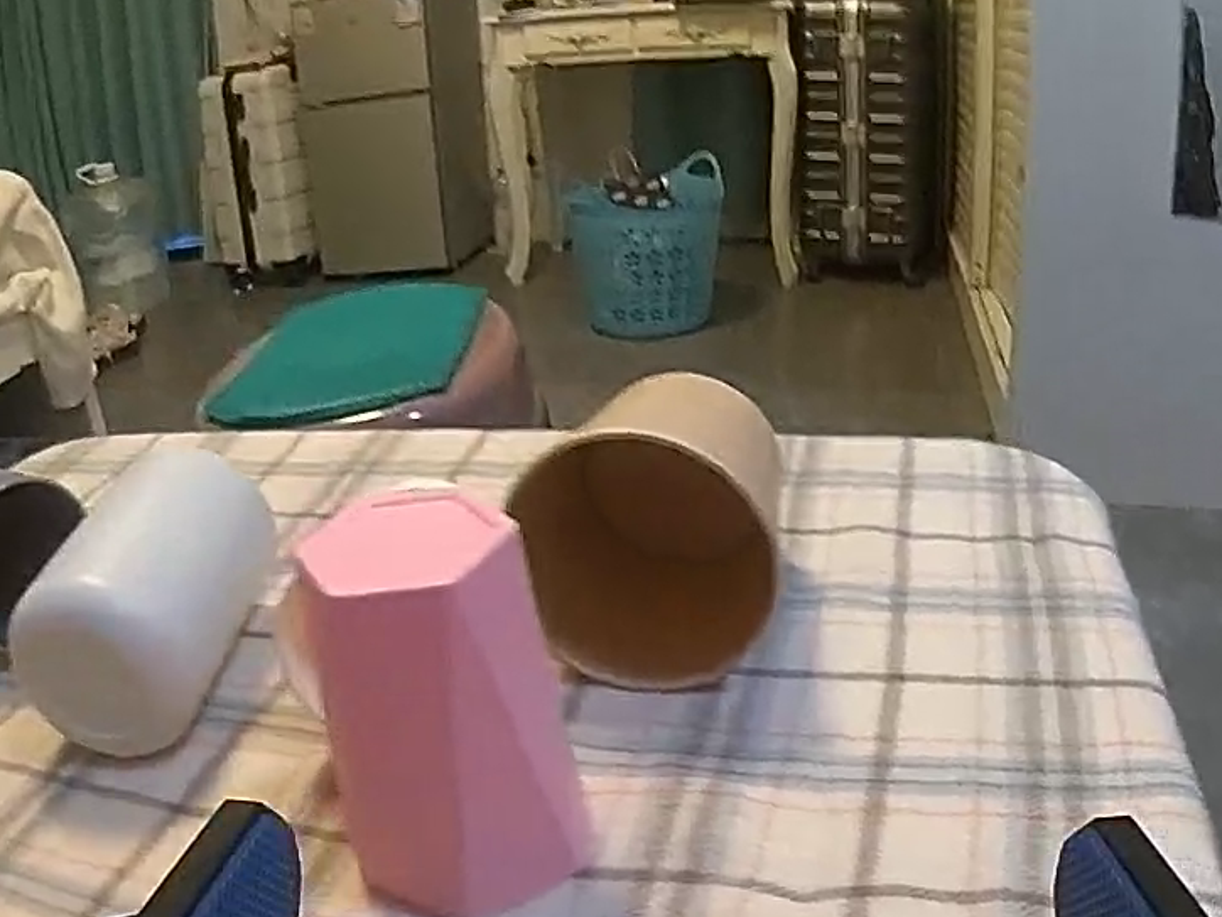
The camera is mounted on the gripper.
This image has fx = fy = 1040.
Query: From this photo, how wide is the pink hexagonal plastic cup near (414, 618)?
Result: approx. 0.06m
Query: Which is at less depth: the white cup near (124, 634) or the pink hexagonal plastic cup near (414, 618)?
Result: the pink hexagonal plastic cup
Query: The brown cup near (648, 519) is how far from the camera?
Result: approx. 0.39m
